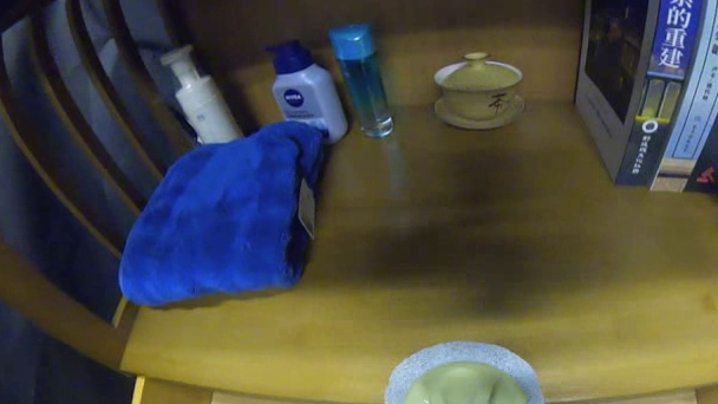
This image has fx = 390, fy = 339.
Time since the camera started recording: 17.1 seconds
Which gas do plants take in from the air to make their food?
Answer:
Carbon dioxide
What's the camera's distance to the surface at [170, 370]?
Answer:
26.9 centimeters.
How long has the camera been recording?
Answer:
The camera has been recording for 17.1 seconds.
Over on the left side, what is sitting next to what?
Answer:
A folded blue cloth is next to some bottles.
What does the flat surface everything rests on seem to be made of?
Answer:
Yellowish-brown wood
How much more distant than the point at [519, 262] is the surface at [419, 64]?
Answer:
15.8 centimeters.
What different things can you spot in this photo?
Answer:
Folded blue cloth, three bottles, lidded cup, books
